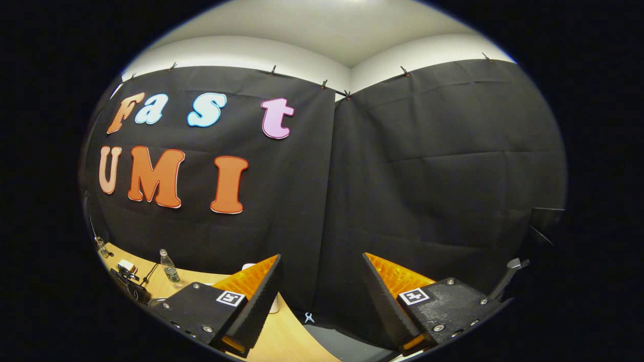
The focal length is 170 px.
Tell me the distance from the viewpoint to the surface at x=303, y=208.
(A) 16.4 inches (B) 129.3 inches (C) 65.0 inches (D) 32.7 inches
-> (D)
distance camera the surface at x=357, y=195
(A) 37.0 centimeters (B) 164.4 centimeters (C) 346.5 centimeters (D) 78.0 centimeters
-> (D)
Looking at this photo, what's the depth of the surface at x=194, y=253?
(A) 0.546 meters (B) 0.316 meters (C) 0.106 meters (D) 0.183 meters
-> (A)
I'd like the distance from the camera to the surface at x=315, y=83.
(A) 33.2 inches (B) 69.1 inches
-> (A)
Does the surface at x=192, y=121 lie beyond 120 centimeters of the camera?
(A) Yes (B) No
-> (B)
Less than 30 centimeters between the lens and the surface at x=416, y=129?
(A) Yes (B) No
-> (B)
